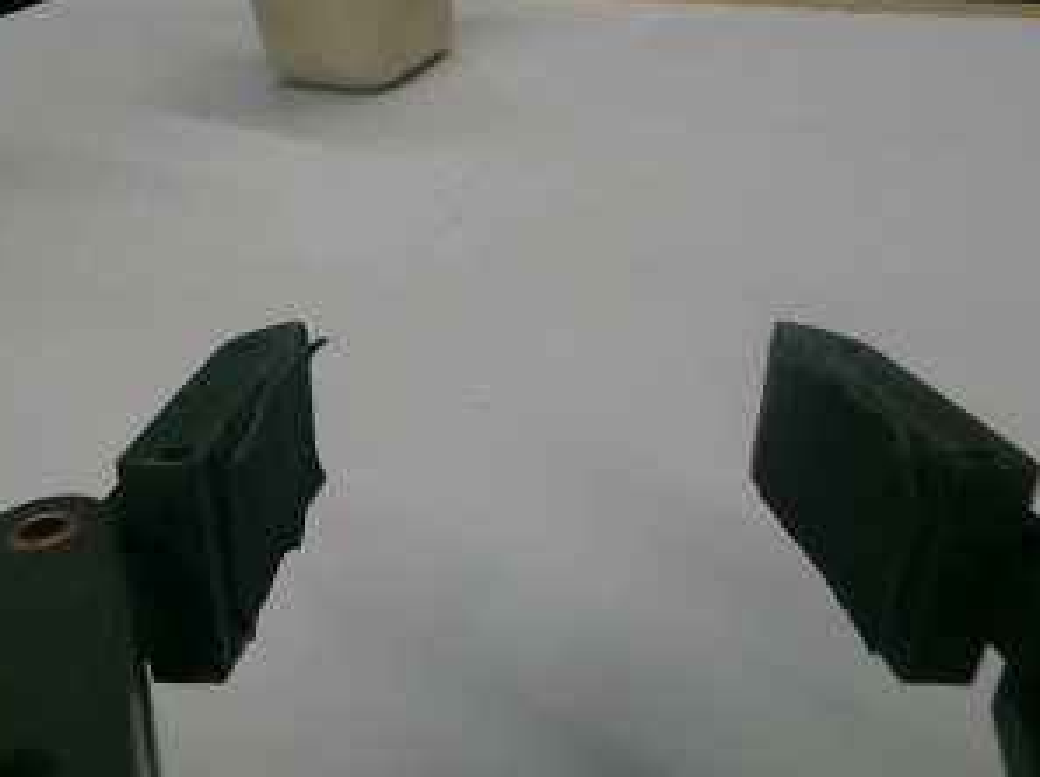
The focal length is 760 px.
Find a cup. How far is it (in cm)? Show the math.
Pixel: (348, 5)
Opposite edges: (257, 14), (449, 14)
Size in the image = 449 − 257 = 192 px
Actual size ≈ 9.3 cm
Distance = focal length × actual size ÷ size in the image = 760 × 9.3 ÷ 192 = 36.8 cm
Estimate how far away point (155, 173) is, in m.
0.326
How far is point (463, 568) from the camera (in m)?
0.158
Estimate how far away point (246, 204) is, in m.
0.294
